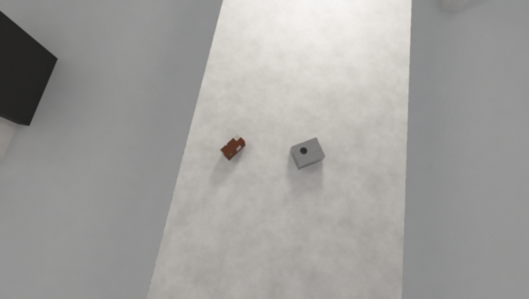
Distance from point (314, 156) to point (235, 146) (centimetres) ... 24.1 centimeters
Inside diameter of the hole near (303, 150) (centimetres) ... 2.2 centimeters
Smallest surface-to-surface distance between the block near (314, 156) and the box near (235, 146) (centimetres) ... 14.2 centimeters
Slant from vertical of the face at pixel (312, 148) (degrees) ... 90 degrees
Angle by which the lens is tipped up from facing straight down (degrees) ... 16 degrees
